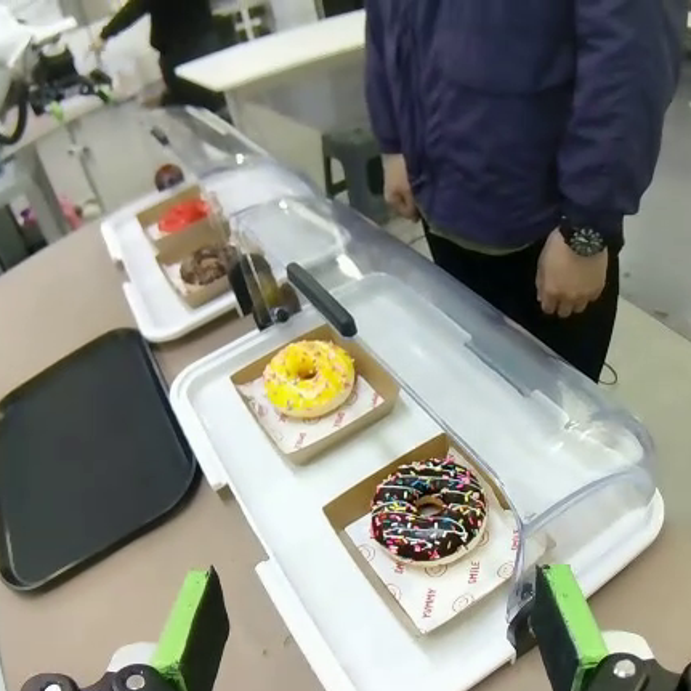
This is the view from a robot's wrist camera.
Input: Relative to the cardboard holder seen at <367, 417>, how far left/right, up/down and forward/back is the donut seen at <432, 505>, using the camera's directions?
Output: 5.8 cm to the right; 6.7 cm down; 9.2 cm back
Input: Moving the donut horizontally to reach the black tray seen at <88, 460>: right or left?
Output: left
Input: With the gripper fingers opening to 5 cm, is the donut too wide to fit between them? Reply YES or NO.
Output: YES
